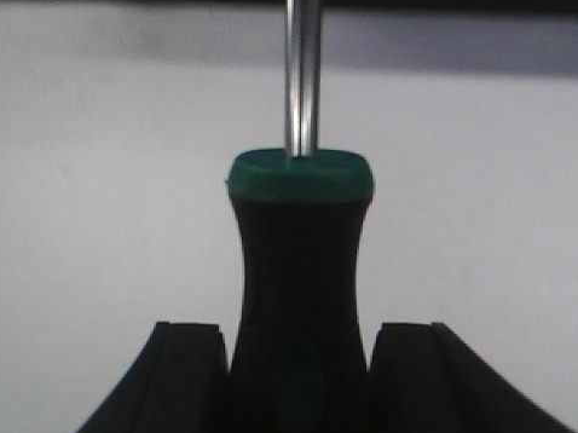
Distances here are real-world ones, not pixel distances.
- est. distance the point at [23, 428] to the point at [65, 390]: 1.4 inches.
- estimated depth of the point at [496, 322]: 15.9 inches.
- the point at [23, 428] depth estimate: 16.3 inches.
- the point at [99, 188] depth value: 19.9 inches.
- the point at [252, 382] vs the point at [46, 115] farther: The point at [46, 115].
- the point at [65, 390] depth: 16.7 inches.
- camera depth of the point at [157, 347]: 3.8 inches.
